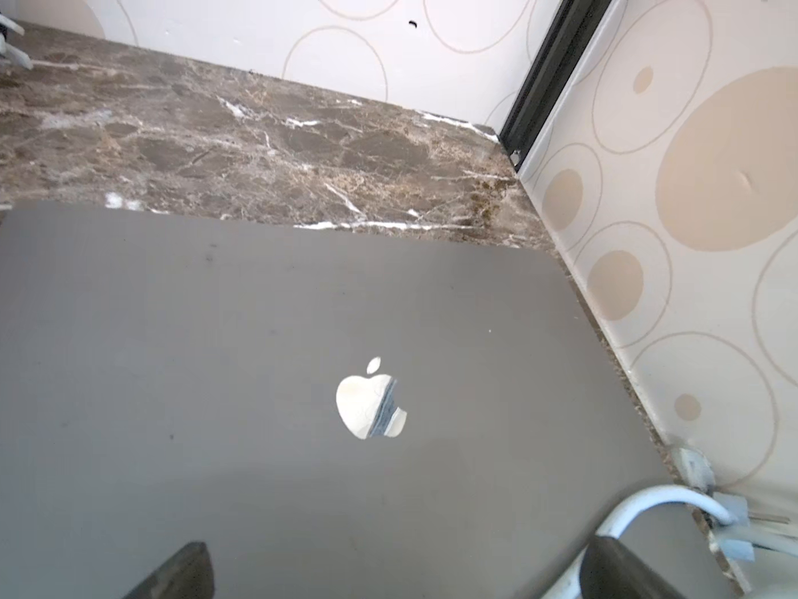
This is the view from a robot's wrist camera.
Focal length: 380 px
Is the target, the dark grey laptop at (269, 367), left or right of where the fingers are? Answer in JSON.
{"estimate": "left"}

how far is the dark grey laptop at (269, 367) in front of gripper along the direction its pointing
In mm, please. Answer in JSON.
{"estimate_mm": 82}

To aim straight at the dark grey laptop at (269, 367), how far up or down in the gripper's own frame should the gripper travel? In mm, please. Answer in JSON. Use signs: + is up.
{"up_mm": 3}

